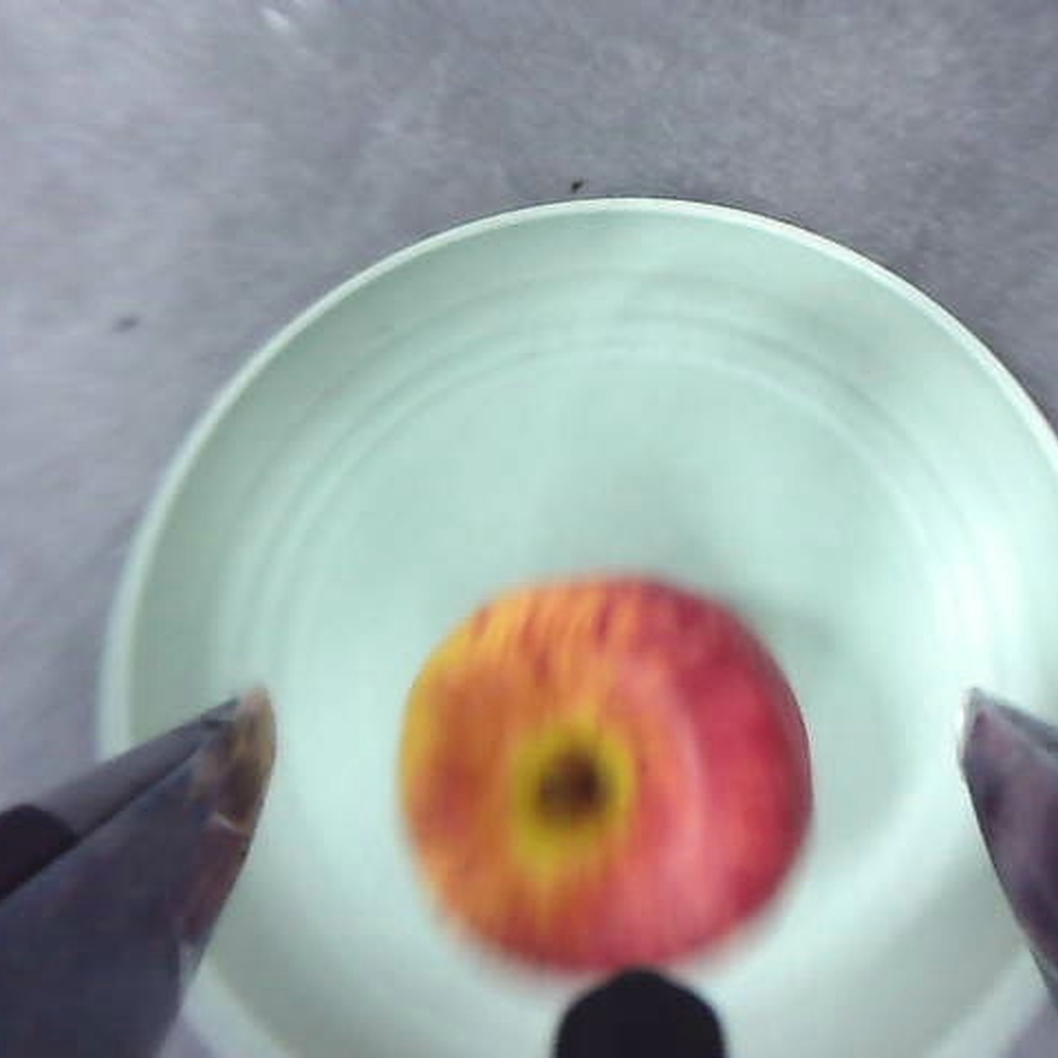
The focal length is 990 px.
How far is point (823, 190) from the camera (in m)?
0.24
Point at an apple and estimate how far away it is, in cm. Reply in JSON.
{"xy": [609, 776], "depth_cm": 14.8}
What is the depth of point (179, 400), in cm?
25.4
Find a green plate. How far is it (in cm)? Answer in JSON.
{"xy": [691, 395], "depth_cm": 22.9}
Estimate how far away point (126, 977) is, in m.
0.10
